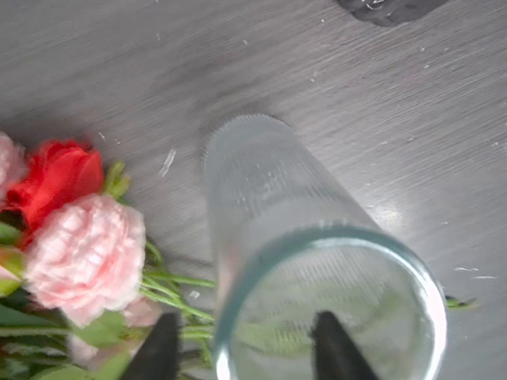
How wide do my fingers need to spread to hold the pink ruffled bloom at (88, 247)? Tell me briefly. Best guess: 0.073m.
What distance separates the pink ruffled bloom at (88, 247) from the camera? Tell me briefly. 0.207m, roughly.
